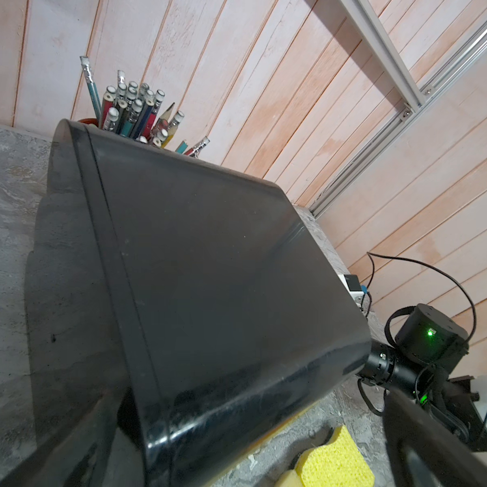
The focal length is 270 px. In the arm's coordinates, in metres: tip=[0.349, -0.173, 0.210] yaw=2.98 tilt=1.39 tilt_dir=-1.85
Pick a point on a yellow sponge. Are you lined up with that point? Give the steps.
Yellow sponge: at (332, 465)
Going straight down, the gripper lands at: (238, 410)
Gap right in the image ≈ 0.238 m
Gap up in the image ≈ 0.053 m (as if seen from straight overhead; perspective puts the point's pixel below the landing spot)
Image right, in the arm's axes = (cos(yaw), sin(yaw)) = (cos(2.98), sin(2.98)) = (-0.987, 0.161)
Image up, in the arm's axes = (-sin(yaw), cos(yaw)) = (-0.161, -0.987)
Move = gap right × image right + gap up × image up = 0.238 × (-0.987, 0.161) + 0.053 × (-0.161, -0.987) = (-0.243, -0.014) m
New position = tip + move = (0.349, -0.173) + (-0.243, -0.014) = (0.106, -0.187) m
Length of the move = √((-0.243)² + (-0.014)²) = 0.243 m
Lined up (within 0.02 m)? 0.243 ≥ 0.02, so no
